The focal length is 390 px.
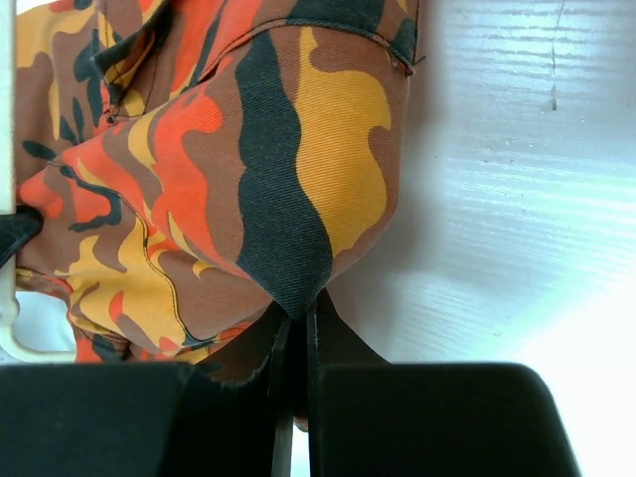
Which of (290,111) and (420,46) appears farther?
(420,46)

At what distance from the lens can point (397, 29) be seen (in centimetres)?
12.3

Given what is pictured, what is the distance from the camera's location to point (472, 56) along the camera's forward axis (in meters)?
0.158

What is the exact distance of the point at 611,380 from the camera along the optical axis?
0.515 feet

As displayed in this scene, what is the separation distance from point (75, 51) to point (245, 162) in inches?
7.83

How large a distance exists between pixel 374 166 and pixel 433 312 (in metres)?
0.095

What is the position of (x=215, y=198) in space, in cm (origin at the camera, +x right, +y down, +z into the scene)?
(-3.5, -1.5, 13.3)

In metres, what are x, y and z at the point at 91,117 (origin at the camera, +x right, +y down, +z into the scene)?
(-0.140, -0.076, 0.239)

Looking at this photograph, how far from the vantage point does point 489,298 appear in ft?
0.569

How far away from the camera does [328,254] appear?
12.0cm

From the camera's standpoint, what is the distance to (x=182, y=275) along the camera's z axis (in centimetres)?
19.8

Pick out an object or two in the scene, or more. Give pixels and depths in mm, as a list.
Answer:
- trousers [199,179]: 138 mm

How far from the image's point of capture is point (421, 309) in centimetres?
19.0

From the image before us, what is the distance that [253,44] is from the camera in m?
0.124

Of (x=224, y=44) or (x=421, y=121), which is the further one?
(x=421, y=121)

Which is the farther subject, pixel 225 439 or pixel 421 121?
pixel 421 121

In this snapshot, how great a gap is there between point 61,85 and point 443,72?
24.2 cm
